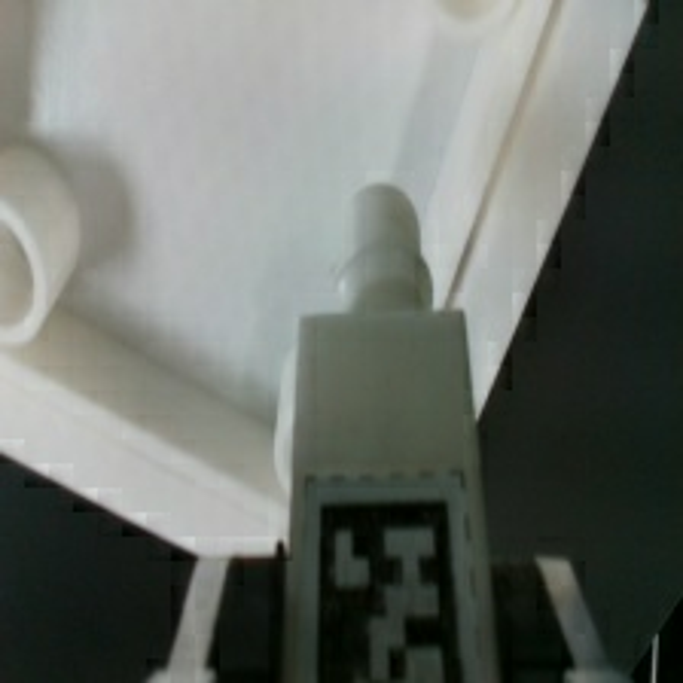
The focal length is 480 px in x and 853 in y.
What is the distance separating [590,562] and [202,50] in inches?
8.45

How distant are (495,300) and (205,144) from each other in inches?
4.16

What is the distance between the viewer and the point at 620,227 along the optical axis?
0.182 m

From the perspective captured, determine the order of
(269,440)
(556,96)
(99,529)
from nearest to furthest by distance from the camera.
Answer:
(556,96)
(269,440)
(99,529)

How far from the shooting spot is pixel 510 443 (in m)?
0.214

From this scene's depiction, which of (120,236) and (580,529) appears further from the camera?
(580,529)

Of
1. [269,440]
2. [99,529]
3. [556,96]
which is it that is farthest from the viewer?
[99,529]

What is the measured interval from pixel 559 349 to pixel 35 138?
0.204 metres

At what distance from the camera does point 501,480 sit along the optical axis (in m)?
0.219

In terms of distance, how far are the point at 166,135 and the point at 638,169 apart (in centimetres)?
17.0

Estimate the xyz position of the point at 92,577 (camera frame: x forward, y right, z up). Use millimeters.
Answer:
(237, -124, -67)

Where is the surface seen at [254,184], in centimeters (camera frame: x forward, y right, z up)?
(17.7, -3.4, 3.1)

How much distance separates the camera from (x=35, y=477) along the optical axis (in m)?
0.218

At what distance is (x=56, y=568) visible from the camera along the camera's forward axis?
0.235m

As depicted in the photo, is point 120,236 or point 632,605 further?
point 632,605

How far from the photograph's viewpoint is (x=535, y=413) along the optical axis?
0.209 metres

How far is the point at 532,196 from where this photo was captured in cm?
15.1

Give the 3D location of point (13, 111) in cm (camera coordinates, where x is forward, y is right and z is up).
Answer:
(16.7, -11.6, 4.4)

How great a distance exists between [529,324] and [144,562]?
0.613 feet

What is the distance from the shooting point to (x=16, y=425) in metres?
0.178

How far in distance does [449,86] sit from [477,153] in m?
0.018

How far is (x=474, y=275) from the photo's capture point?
160 millimetres

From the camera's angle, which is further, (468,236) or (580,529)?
(580,529)
